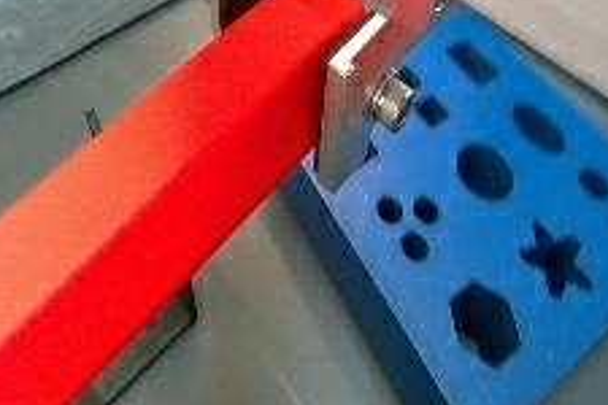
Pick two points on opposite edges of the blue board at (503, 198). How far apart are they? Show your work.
True size: about 23.0 cm
Endpoints: (369, 337), (582, 118)
Size in pixels = sqrt((582 - 369)^2 + (337 - 118)^2) = 305 px
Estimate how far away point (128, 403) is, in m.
0.284
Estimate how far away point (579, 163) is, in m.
0.325
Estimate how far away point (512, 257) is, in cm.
28.4
